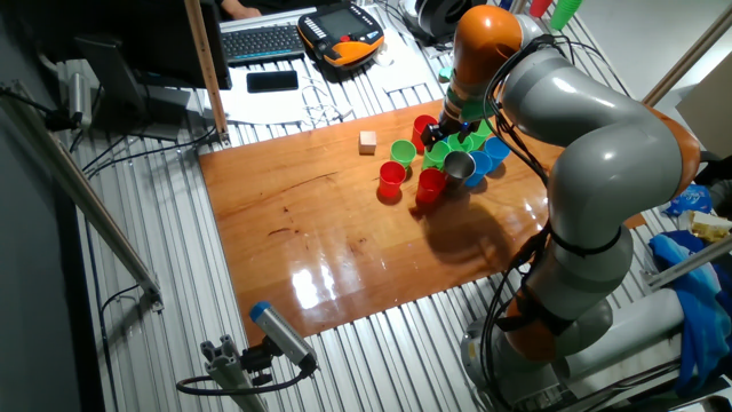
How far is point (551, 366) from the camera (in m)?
0.98
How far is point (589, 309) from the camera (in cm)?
88.9
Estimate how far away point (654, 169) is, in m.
0.70
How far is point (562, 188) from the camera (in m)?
0.73
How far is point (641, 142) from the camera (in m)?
0.71
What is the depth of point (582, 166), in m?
0.71
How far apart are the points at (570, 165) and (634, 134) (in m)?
0.10
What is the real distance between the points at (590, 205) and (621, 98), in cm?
20.1
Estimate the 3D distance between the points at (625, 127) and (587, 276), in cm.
24.5
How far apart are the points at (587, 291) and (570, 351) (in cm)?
15.8
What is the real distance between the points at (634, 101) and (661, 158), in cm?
13.5
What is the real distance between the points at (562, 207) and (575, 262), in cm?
13.4
